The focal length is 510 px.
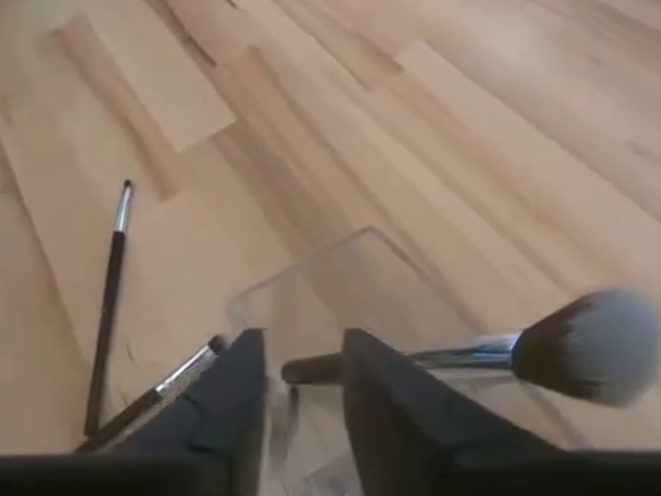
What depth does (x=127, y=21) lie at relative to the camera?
0.354 m

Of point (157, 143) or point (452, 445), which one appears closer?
point (452, 445)

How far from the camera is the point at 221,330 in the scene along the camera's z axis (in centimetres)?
23.4

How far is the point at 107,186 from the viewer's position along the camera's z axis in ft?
0.923

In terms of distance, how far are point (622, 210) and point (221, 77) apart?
23.0cm

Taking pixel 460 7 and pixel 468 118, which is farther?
pixel 460 7

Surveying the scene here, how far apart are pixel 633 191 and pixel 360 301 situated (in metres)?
0.136

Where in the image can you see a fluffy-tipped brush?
[588, 345]

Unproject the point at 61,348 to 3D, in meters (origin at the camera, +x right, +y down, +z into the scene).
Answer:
(-0.133, 0.050, 0.234)

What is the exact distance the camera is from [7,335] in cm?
23.9

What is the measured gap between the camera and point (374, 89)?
0.300 meters

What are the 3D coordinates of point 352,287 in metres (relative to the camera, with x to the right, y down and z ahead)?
(0.009, 0.018, 0.241)

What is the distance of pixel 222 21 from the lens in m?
0.344

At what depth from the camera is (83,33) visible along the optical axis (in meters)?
0.353

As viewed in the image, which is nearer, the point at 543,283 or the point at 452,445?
the point at 452,445

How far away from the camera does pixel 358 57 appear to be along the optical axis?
1.032ft

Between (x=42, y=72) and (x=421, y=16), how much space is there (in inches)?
10.14

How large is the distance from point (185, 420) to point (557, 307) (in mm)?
202
